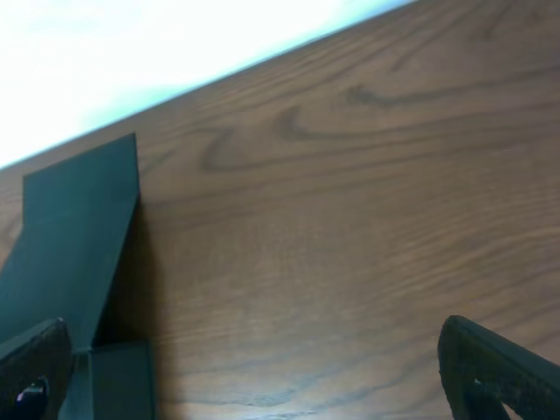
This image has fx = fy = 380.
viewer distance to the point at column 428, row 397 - 299 mm
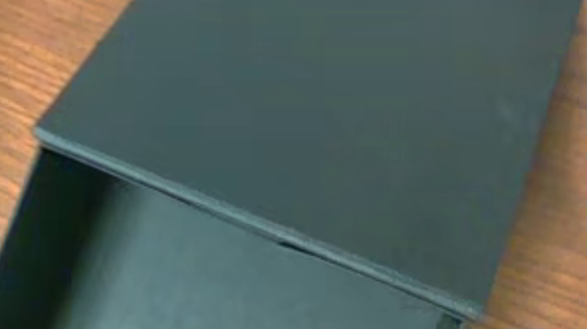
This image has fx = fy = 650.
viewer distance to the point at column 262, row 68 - 304 mm
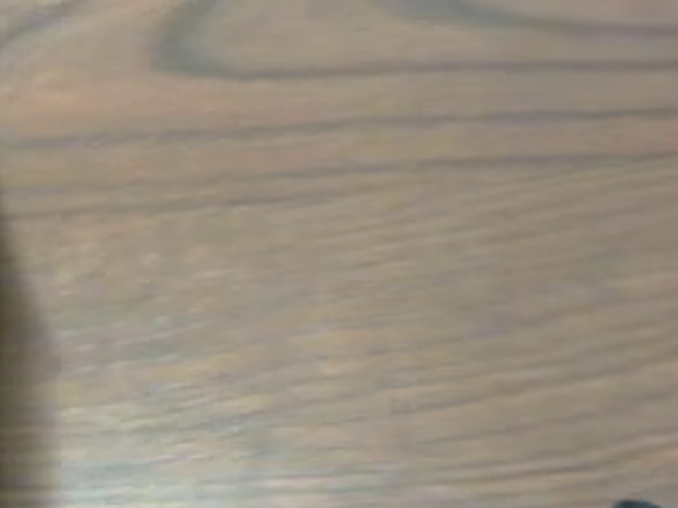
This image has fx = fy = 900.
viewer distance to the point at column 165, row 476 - 332 mm
